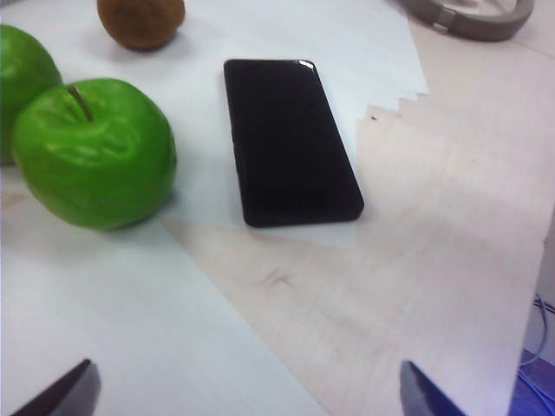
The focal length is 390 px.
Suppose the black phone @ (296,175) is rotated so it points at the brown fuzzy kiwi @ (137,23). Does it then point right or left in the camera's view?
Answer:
left
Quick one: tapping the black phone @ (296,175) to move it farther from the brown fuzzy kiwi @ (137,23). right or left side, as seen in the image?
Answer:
left
